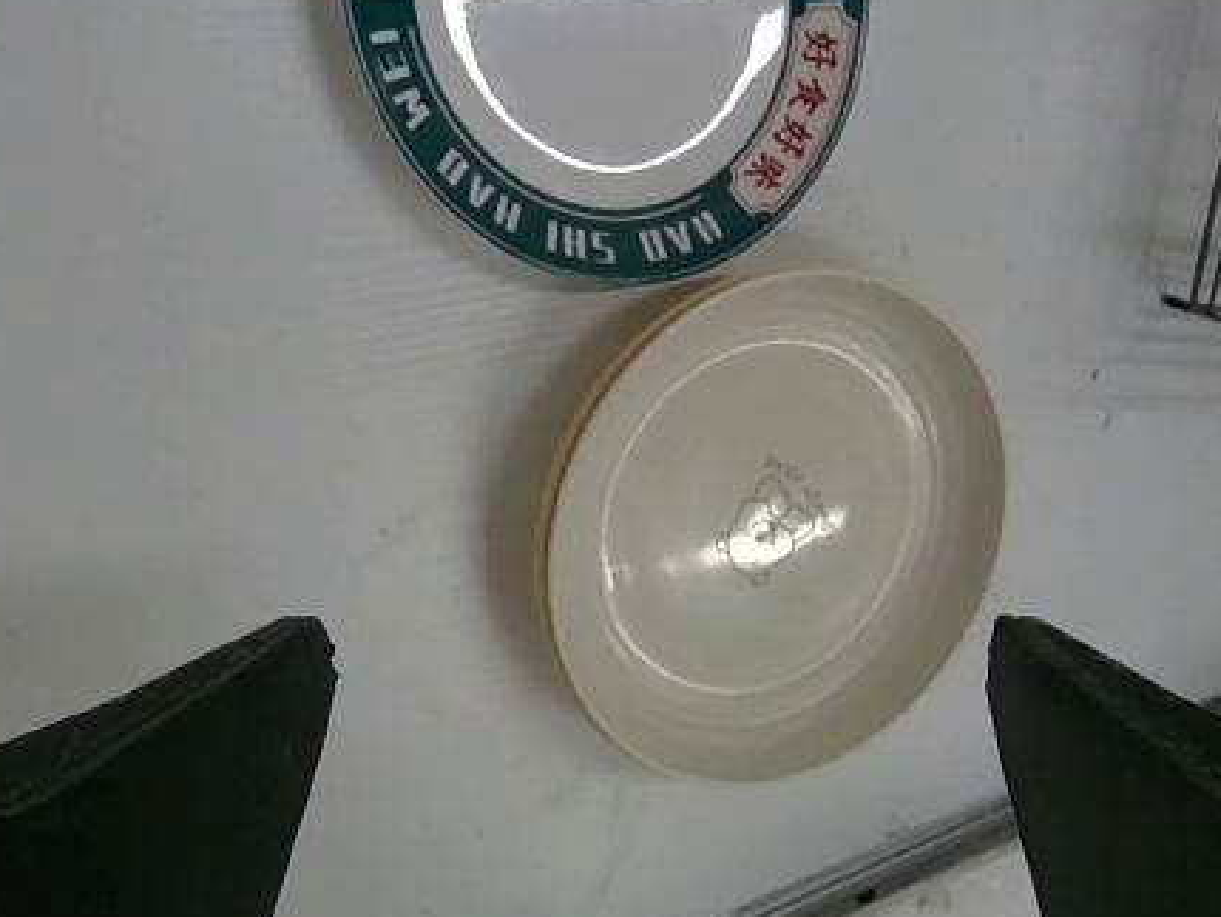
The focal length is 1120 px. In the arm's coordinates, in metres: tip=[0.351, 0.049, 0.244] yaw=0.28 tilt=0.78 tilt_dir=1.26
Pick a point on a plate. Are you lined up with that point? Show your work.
Plate: at (609, 21)
Going straight down, the gripper lands at: (319, 408)
Gap right in the picture ≈ 0.097 m
Gap up in the picture ≈ 0.116 m
Picture right, in the arm's axes = (cos(yaw), sin(yaw)) = (cos(0.28), sin(0.28)) = (0.961, 0.276)
Picture up, in the arm's axes = (-sin(yaw), cos(yaw)) = (-0.276, 0.961)
Move = gap right × picture right + gap up × picture up = 0.097 × (0.961, 0.276) + 0.116 × (-0.276, 0.961) = (0.061, 0.138) m
New position = tip + move = (0.351, 0.049) + (0.061, 0.138) = (0.412, 0.187) m
Distance to move = √(0.061² + 0.138²) = 0.151 m
Lined up (within 0.02 m)? 0.151 ≥ 0.02, so no
